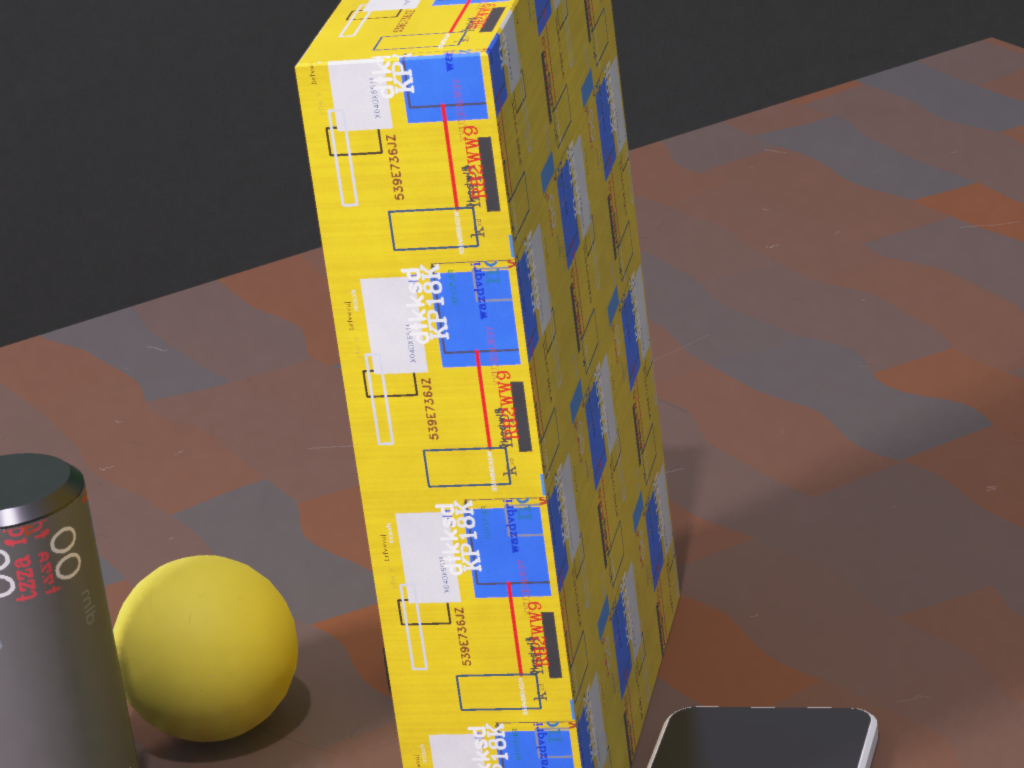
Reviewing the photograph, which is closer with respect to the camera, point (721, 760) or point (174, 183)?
point (721, 760)

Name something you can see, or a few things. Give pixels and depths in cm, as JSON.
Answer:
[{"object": "ball", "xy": [205, 648], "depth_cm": 121.4}]

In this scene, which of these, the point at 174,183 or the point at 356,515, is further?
the point at 174,183

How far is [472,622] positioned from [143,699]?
17.7cm

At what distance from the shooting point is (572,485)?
1.116m

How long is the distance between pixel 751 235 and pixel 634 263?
408mm

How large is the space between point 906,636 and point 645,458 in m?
0.116

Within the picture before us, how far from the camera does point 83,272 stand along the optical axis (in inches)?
155.77

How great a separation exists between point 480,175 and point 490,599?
0.469 feet

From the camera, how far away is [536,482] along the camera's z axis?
107.3 centimetres

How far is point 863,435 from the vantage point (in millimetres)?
1424

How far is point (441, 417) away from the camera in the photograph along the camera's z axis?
3.509 feet

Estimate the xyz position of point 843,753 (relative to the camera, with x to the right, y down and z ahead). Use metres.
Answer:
(0.112, 0.125, 1.174)

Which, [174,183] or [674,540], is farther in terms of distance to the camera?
[174,183]

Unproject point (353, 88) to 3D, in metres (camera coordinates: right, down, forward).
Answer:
(-0.047, -0.088, 1.029)

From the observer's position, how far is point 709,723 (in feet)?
3.949

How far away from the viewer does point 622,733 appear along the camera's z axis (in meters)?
1.185

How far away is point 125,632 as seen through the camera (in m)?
1.228
